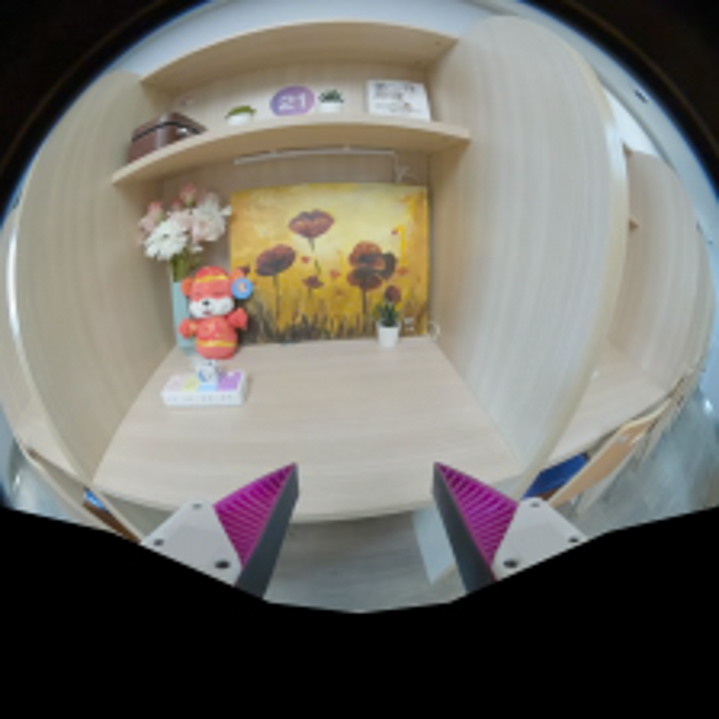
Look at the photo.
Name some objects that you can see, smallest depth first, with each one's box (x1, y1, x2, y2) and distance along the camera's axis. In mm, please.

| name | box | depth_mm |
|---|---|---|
| small white figurine | [196, 360, 221, 388] | 488 |
| flower bouquet | [138, 186, 231, 282] | 489 |
| light blue vase | [170, 282, 196, 353] | 591 |
| red plush toy | [180, 266, 247, 360] | 596 |
| poppy flower painting | [231, 183, 430, 343] | 642 |
| small potted plant | [376, 286, 401, 347] | 674 |

